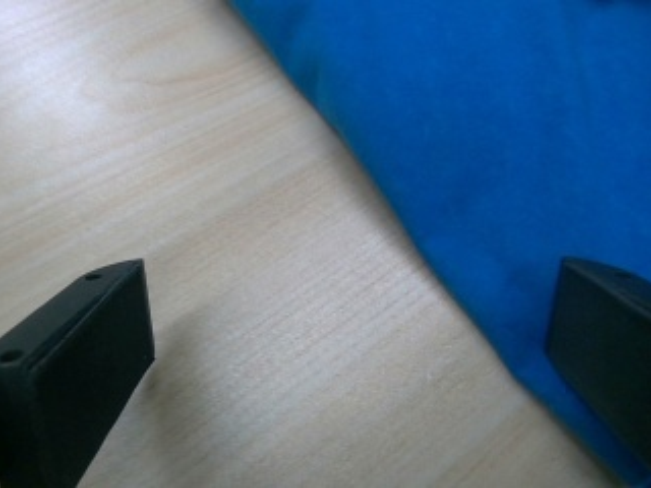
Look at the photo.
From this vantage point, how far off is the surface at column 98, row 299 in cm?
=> 7.0 cm
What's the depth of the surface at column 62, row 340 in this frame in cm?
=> 6.0 cm
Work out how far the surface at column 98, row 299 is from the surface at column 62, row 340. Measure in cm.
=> 1.1 cm
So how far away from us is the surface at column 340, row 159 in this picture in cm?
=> 12.8 cm
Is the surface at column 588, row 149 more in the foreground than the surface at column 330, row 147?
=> Yes
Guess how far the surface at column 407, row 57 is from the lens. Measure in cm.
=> 12.4 cm
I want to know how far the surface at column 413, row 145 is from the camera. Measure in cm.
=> 10.8 cm
